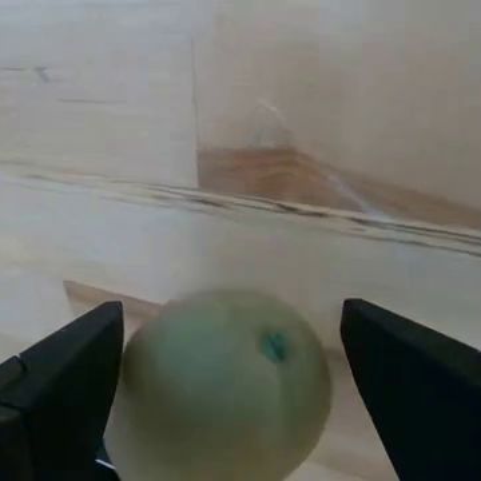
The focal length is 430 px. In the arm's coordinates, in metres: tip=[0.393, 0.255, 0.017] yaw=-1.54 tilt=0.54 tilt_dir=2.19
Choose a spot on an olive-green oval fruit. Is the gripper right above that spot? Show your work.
Olive-green oval fruit: at (225, 389)
Where the gripper would land: (241, 315)
Offset right in the picture ≈ 0.004 m
Offset up in the picture ≈ -0.006 m
Picture right, in the arm's axes = (cos(yaw), sin(yaw)) = (cos(-1.54), sin(-1.54)) = (0.031, -1.000)
Picture up, in the arm's axes = (-sin(yaw), cos(yaw)) = (1.000, 0.031)
Move = offset right · picture right + offset up · picture up = 0.004 · (0.031, -1.000) + (-0.006) · (1.000, 0.031) = (-0.006, -0.004) m
Goal = tip + move = (0.393, 0.255) + (-0.006, -0.004) = (0.387, 0.251) m
Length of the move = √((-0.006)² + (-0.004)²) = 0.007 m
Lined up (within 0.02 m)? 0.007 < 0.02, so yes
